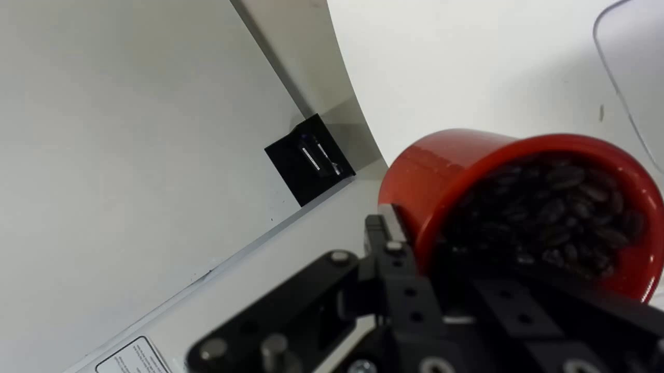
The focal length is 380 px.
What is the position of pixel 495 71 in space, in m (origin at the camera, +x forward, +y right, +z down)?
(0.304, 0.130, -0.092)

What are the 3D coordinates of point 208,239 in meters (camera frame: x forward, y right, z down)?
(1.114, -0.360, 0.155)

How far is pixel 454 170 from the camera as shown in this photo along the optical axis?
13.4cm

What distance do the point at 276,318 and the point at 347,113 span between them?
44.15 inches

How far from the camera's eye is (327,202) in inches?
48.59

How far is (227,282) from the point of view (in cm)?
114.8

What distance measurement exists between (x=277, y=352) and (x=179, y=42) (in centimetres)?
110.0

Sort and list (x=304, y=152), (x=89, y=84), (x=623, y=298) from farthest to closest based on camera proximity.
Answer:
(x=304, y=152) > (x=89, y=84) > (x=623, y=298)

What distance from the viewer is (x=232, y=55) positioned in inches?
42.30

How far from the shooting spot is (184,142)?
1060 mm

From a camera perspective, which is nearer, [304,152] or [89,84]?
[89,84]

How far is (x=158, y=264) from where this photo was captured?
1.071m

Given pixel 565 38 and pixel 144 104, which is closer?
pixel 565 38

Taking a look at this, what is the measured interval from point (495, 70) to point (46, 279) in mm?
1139

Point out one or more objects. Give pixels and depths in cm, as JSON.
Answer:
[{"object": "red cup", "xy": [441, 160], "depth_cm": 14.9}]

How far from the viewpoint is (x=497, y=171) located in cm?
14.6

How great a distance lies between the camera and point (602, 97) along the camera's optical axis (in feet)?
0.811

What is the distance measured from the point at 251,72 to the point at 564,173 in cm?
106.3
